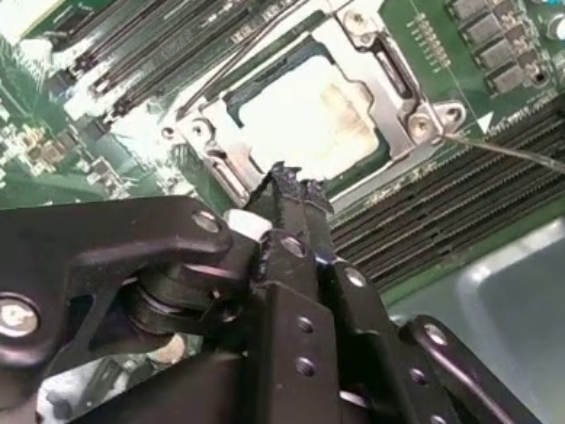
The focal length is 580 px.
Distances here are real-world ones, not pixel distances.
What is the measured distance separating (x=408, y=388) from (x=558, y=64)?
0.17 m

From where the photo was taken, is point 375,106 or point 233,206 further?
point 233,206

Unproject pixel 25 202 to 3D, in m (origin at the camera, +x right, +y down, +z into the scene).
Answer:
(-0.110, -0.004, 0.240)

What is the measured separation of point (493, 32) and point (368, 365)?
149 mm

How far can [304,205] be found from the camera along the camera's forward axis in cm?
15.3

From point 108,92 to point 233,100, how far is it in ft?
0.15

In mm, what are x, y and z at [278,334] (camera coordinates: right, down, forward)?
(-1, 18, 85)

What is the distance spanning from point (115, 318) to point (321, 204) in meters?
0.07

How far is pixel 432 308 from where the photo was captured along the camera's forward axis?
244mm

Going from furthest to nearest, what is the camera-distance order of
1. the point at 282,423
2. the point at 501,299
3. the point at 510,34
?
the point at 501,299 → the point at 510,34 → the point at 282,423

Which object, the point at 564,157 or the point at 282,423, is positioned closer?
the point at 282,423

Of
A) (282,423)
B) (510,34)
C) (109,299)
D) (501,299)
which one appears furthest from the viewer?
(501,299)

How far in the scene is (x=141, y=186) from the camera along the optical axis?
0.775 ft

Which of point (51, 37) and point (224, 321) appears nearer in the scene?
point (224, 321)

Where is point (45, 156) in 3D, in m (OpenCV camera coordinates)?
(-0.096, -0.023, 0.229)

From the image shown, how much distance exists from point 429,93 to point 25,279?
178 millimetres

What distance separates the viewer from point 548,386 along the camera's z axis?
0.611ft

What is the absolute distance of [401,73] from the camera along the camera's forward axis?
21.4 cm

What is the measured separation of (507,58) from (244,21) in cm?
9.3

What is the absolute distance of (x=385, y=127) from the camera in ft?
0.71

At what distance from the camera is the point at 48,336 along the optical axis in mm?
67

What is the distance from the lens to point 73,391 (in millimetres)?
306

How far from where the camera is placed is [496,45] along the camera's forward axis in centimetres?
20.6
